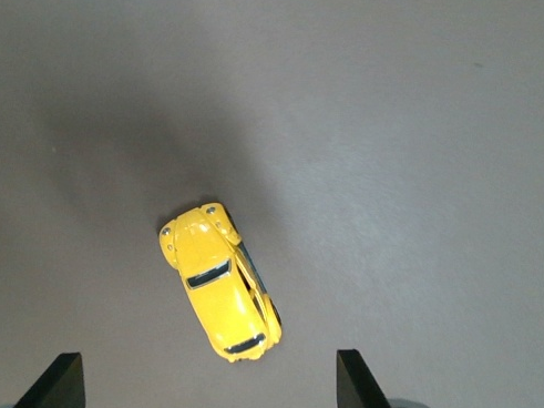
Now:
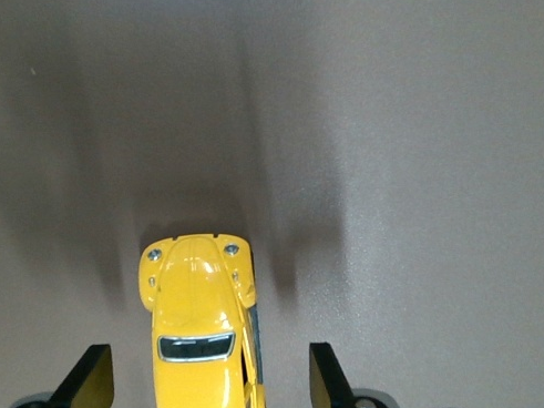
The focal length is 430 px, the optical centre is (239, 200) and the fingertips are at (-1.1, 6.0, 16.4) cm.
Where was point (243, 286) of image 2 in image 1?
[226, 231]
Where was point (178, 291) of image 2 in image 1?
[188, 247]
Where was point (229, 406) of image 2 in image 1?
[241, 302]
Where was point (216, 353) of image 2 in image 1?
[222, 273]
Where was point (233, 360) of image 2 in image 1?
[234, 274]
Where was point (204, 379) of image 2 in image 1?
[220, 292]
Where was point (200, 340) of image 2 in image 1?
[211, 270]
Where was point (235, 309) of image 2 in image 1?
[225, 245]
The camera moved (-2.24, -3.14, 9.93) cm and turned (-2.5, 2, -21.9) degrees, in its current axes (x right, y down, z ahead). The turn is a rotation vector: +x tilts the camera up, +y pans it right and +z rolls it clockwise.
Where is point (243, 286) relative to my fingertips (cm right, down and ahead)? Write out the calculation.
Same point in image 1: (226, 231)
Lens distortion: small
Without the rotation = (226, 231) rotated by (2.5, -2, 21.9) degrees = (204, 203)
Disparity in y = 203 - 286 = -83 px
Pixels from centre = 203 - 200 = 3 px
Depth = (focal length · move down - pixels from centre · move ahead) / disparity = (430 · (-3.14) - 3 · 9.93) / (-83) = (-1350.2 - 29.79) / (-83) = -1379.99 / (-83) = 16.6 cm
Right of the camera = (x - centre x) · depth / focal length = (243 - 239) · 16.6 / 430 = 0.2 cm
Down from the camera = (y - centre y) · depth / focal length = (286 - 200) · 16.6 / 430 = 3.3 cm
From the fingertips = (right, down, depth) - fingertips = (0.2, 3.3, 16.6) - (-1.1, 6.0, 16.4) = (1.3, -2.7, 0.2) cm
Between the fingers? no
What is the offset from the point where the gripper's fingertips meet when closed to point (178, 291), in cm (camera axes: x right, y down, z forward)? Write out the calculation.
Same point in image 1: (188, 247)
Lens distortion: small
Without the rotation = (188, 247) rotated by (2.5, -2, 21.9) degrees = (163, 203)
Disparity in y = 203 - 291 = -88 px
Pixels from centre = 203 - 200 = 3 px
Depth = (focal length · move down - pixels from centre · move ahead) / disparity = (430 · (-3.14) - 3 · 9.93) / (-88) = (-1350.2 - 29.79) / (-88) = -1379.99 / (-88) = 15.7 cm
Right of the camera = (x - centre x) · depth / focal length = (178 - 239) · 15.7 / 430 = -2.2 cm
Down from the camera = (y - centre y) · depth / focal length = (291 - 200) · 15.7 / 430 = 3.3 cm
From the fingertips = (right, down, depth) - fingertips = (-2.2, 3.3, 15.7) - (-1.1, 6.0, 16.4) = (-1.1, -2.7, -0.7) cm
Between the fingers? no
